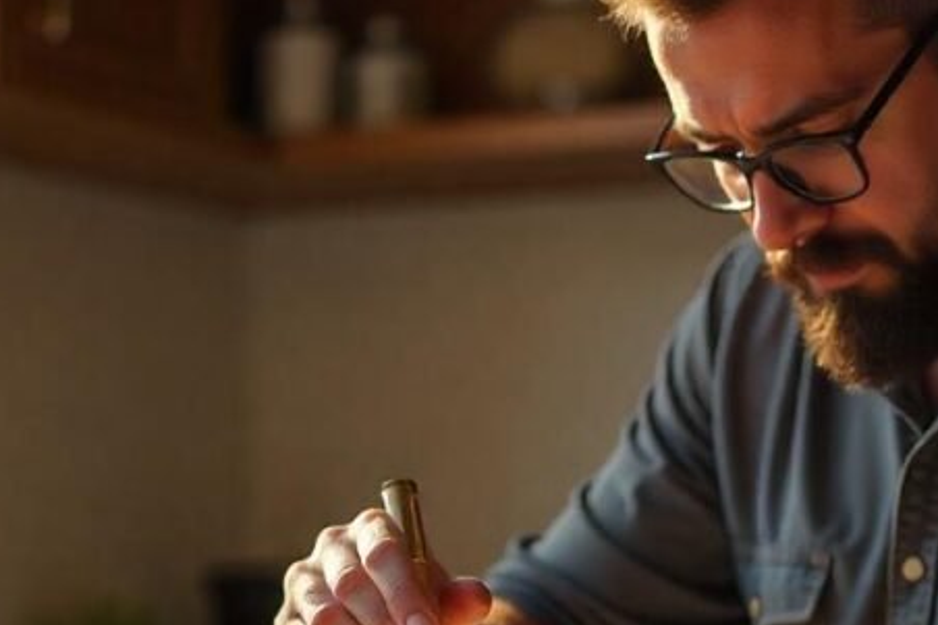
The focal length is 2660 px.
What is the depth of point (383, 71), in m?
3.809
